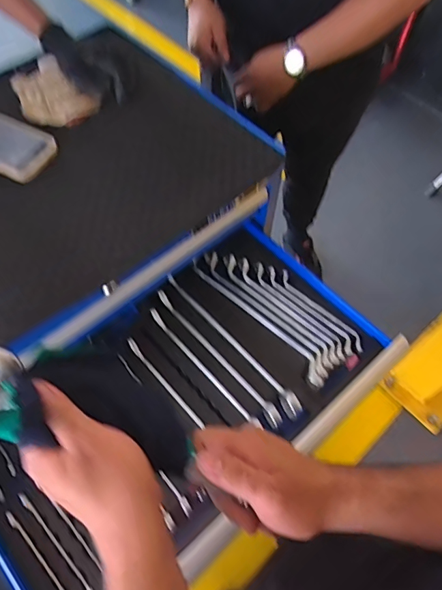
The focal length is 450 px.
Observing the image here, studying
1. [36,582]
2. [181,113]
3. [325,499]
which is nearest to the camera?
[325,499]

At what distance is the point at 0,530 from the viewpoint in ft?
1.861

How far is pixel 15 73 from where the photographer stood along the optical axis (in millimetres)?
754

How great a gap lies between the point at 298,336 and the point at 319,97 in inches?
29.95

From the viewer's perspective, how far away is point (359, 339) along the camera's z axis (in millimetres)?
724

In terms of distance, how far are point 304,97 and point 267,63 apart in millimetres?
390

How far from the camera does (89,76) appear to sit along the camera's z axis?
2.411ft

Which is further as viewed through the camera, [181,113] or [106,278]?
[181,113]

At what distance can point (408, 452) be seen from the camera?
1.494m

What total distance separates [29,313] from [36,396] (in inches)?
9.82

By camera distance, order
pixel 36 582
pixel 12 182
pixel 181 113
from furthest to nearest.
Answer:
pixel 181 113, pixel 12 182, pixel 36 582

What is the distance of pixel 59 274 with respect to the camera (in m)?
0.578

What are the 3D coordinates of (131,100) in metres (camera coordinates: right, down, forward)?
(-0.146, -0.315, 0.739)

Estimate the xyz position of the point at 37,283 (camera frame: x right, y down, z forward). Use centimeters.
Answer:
(-22.8, -1.5, 56.5)

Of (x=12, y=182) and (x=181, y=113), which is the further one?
(x=181, y=113)

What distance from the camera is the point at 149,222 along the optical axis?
624 millimetres

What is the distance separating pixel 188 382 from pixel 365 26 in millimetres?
656

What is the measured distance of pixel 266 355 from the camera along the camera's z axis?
0.696 meters

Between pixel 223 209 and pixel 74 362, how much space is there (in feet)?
1.284

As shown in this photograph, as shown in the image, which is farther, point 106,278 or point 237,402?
point 237,402

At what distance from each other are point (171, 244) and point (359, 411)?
3.774 ft

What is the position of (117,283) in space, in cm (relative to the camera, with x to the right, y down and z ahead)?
(-13.7, -1.6, 60.3)

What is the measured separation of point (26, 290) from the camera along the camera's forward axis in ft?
1.828
